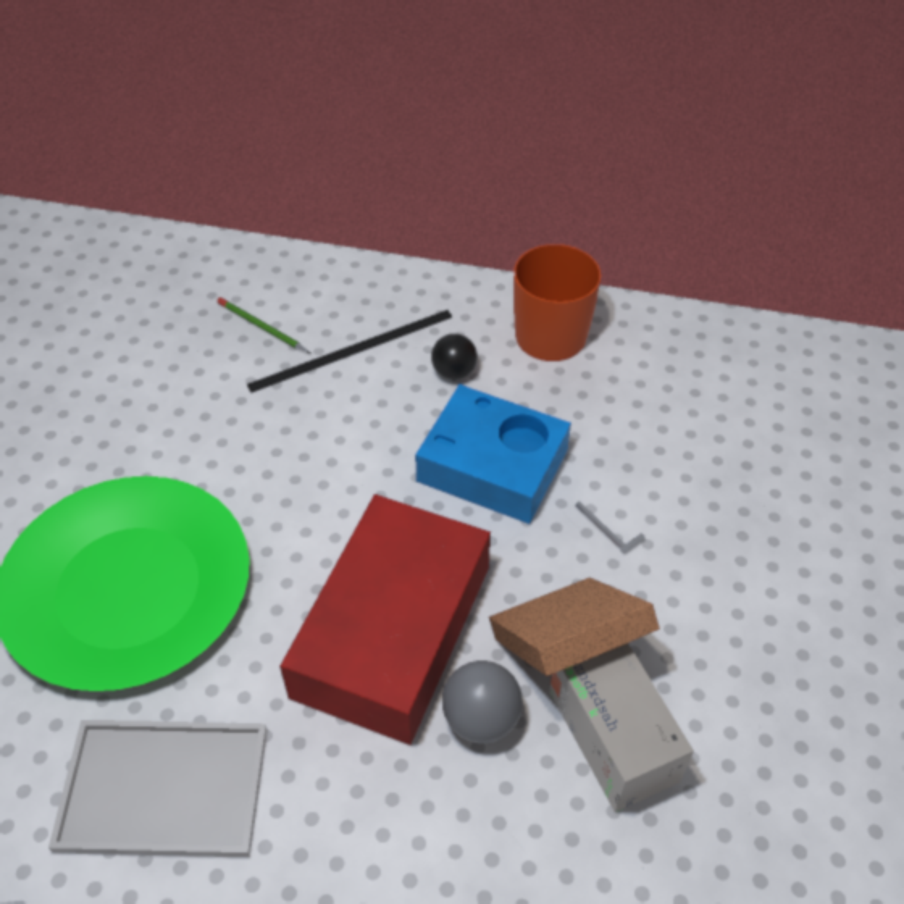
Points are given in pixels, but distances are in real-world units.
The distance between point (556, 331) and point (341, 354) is 200 millimetres.
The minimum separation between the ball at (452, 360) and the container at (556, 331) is 46 millimetres.
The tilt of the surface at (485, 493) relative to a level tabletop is 90°.
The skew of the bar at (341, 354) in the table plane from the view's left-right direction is 28°.
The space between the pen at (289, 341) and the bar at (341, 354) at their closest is 8 millimetres.
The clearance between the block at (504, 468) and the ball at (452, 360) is 26 millimetres.
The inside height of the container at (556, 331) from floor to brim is 75 millimetres.
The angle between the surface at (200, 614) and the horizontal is 22°.
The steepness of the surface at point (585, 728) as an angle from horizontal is 89°.
